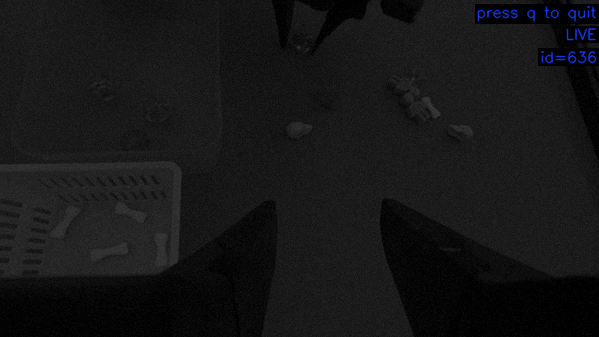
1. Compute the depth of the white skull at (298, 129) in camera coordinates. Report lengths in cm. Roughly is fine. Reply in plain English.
27 cm or so.
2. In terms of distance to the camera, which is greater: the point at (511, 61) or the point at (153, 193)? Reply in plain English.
the point at (511, 61)
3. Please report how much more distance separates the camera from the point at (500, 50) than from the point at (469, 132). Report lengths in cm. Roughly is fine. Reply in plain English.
by 7 cm
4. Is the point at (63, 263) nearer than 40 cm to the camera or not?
Yes
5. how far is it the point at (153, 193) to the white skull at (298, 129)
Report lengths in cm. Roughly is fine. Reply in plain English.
approx 13 cm
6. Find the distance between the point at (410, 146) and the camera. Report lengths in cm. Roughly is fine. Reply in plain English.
Roughly 30 cm.
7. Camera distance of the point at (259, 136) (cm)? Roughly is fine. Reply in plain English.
The depth is 28 cm.
